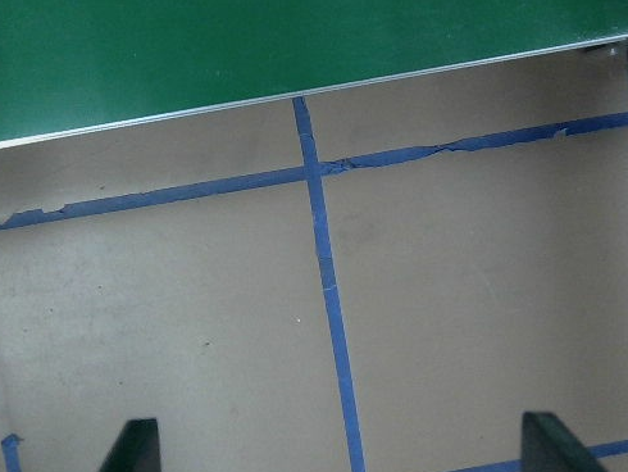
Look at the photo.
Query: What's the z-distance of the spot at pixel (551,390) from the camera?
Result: approximately 45.5 centimetres
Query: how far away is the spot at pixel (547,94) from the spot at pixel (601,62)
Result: approximately 4.4 centimetres
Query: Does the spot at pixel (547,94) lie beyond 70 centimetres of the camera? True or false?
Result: false
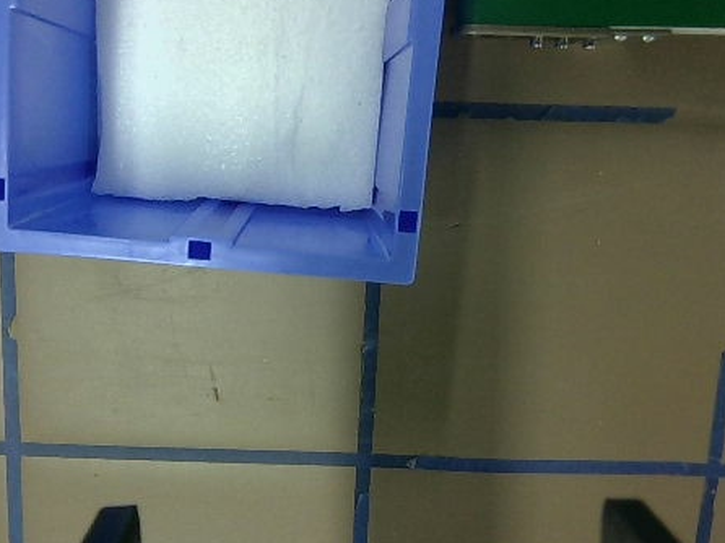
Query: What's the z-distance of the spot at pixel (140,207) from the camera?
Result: approximately 43.0 centimetres
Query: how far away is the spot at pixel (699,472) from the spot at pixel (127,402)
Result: approximately 39.9 centimetres
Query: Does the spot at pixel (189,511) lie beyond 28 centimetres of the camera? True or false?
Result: true
